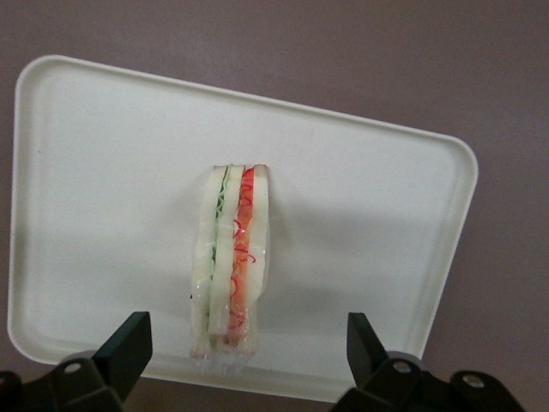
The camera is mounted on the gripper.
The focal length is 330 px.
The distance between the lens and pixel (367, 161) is 28.0 cm.
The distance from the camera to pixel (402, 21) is 26.0 cm.
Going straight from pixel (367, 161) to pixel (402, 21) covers 11.2 cm.
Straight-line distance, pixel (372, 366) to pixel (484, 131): 25.1 cm.
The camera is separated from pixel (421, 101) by 27.3 cm.
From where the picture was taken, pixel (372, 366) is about 11.2 cm away.
